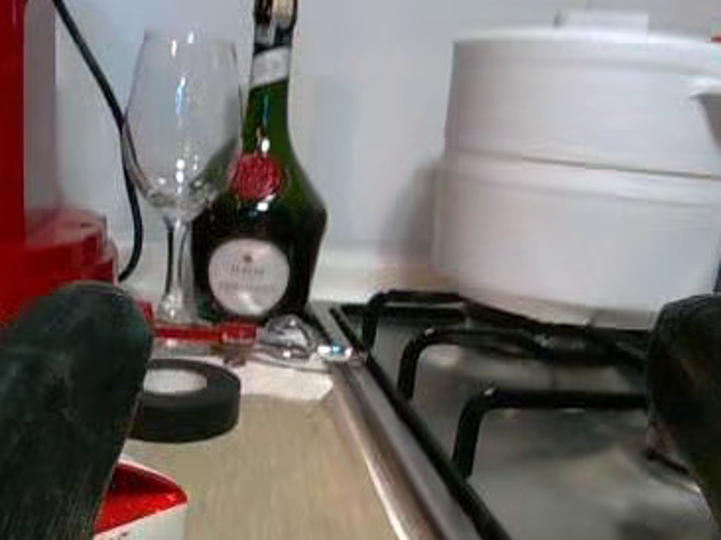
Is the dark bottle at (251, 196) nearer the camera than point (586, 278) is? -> No.
